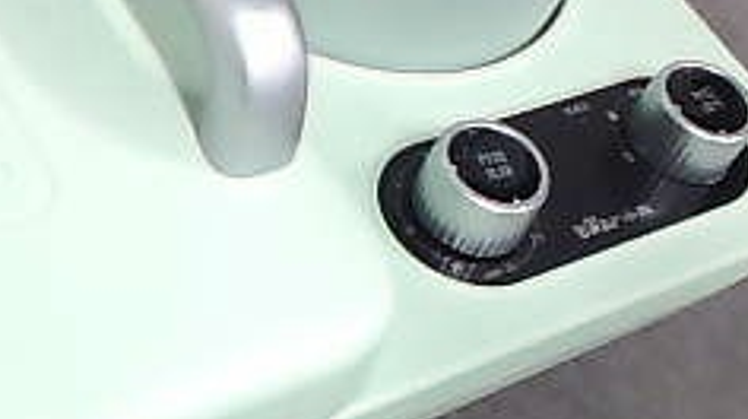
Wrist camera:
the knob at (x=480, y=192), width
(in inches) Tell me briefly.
A gripper closing on the knob at (x=480, y=192) needs an opening of about 1.3 in.
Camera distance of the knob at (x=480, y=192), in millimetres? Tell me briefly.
The camera sees the knob at (x=480, y=192) at a depth of 375 mm.
